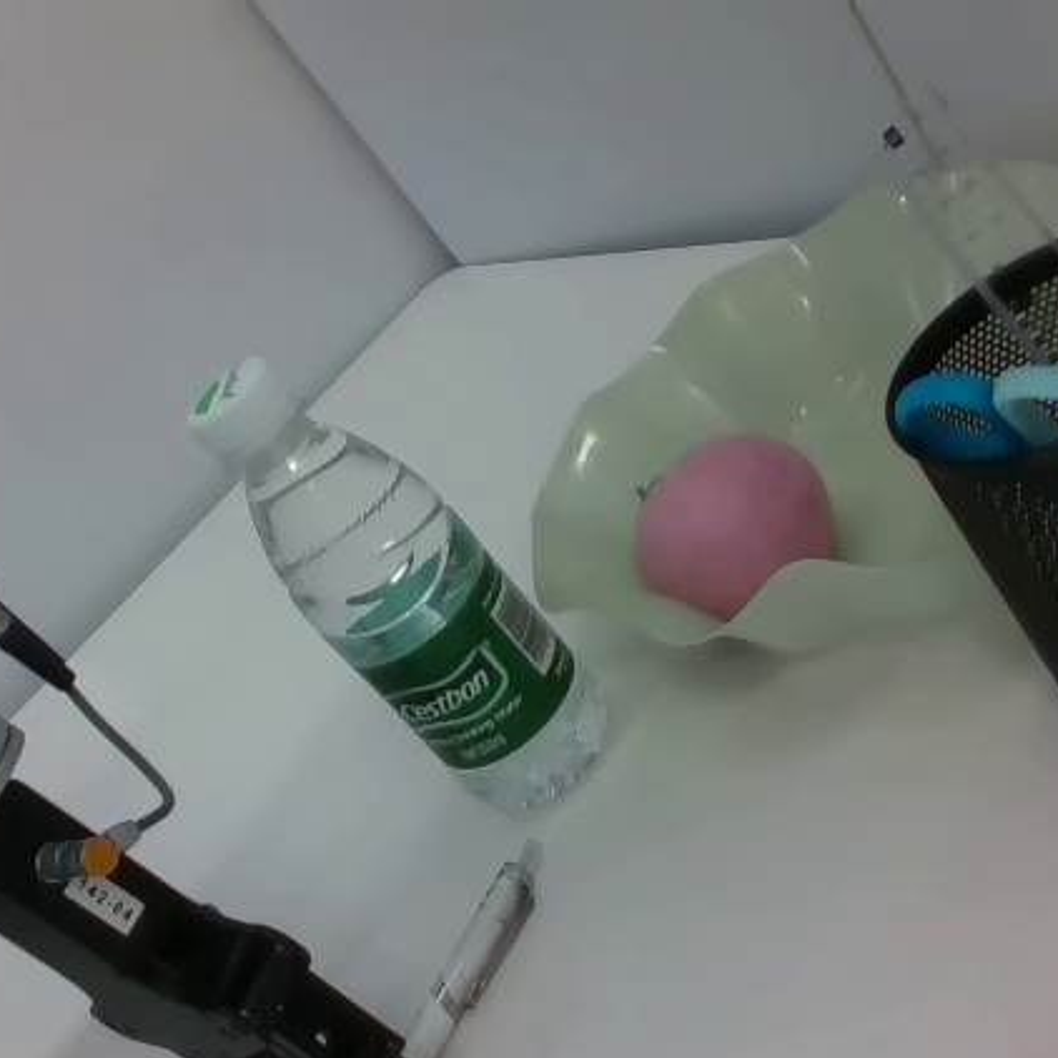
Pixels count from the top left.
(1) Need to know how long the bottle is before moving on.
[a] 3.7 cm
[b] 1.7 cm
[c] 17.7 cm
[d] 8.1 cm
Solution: [c]
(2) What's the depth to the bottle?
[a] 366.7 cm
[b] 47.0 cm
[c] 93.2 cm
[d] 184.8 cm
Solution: [b]
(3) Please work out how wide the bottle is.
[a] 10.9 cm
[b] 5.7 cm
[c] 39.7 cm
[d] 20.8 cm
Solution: [b]
